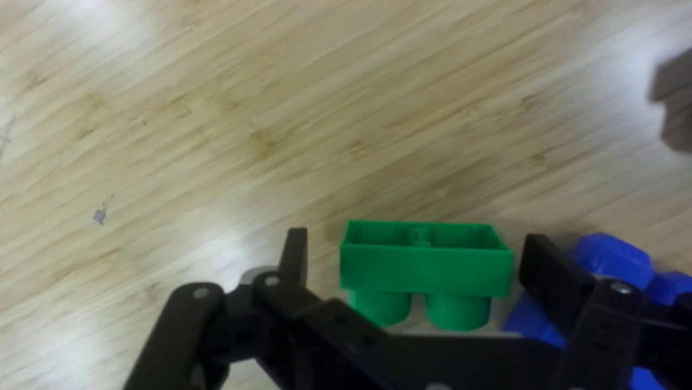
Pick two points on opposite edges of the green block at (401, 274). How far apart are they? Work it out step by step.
Physical size ~ 5.8 cm
Edges: (340, 273), (510, 278)
Size in the image = sqrt((510 - 340)**2 + (278 - 273)**2) = 170 px
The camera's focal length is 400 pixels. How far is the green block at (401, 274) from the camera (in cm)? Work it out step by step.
Depth = focal length * physical size / size in the image = 400 * 5.8 / 170 = 13.6 cm
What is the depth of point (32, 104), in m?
0.182
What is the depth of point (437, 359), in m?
0.086
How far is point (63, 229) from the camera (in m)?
0.188
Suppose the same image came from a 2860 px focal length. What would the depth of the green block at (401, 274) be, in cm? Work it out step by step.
Depth = focal length * physical size / size in the image = 2860 * 5.8 / 170 = 97.6 cm
